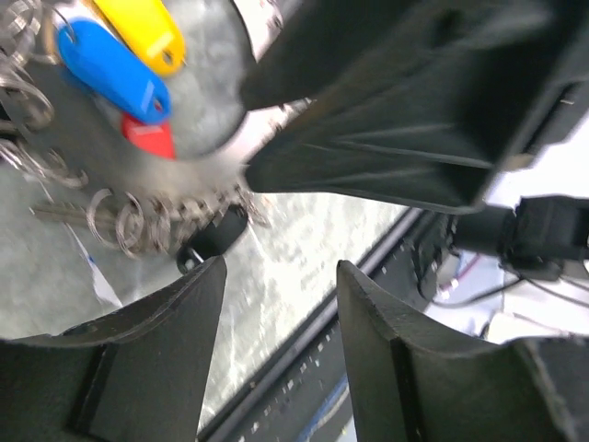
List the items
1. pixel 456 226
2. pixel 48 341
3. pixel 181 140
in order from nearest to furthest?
1. pixel 48 341
2. pixel 181 140
3. pixel 456 226

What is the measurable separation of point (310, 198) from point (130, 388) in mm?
194

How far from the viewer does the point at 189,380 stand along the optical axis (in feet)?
0.339

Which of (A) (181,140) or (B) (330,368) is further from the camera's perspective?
(B) (330,368)

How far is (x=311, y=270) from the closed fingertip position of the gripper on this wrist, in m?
0.120

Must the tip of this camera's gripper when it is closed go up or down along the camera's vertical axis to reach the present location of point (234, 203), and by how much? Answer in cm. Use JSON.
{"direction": "up", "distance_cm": 2.9}

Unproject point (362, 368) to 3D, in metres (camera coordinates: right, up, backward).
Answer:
(0.018, -0.038, -0.095)

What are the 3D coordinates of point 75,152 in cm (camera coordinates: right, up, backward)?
(-8.1, 2.6, -13.2)

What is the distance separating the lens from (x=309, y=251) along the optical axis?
10.26 inches

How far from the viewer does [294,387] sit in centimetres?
27.6

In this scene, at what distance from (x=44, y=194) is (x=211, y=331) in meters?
0.081

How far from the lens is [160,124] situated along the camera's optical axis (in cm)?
15.8

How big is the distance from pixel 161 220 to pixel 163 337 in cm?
9.7

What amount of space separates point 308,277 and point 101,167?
0.538ft

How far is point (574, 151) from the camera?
0.579m

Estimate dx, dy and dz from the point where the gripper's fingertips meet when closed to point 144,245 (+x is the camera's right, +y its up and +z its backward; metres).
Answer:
(-0.063, 0.007, -0.017)

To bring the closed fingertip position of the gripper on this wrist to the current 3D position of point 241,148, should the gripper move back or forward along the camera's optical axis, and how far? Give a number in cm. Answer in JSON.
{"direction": "forward", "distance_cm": 4.8}

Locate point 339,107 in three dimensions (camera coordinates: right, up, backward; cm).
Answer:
(1.2, 3.0, -9.2)

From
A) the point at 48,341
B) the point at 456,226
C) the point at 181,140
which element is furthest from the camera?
the point at 456,226

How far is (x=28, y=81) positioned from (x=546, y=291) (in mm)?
957

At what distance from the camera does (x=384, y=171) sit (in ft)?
0.388

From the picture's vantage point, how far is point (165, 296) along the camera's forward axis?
0.099m

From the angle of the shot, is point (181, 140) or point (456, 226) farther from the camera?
point (456, 226)

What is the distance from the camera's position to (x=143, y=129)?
0.500 ft

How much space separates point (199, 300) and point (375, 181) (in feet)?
0.228

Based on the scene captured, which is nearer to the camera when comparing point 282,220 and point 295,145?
point 295,145

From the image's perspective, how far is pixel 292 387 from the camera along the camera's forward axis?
0.899ft
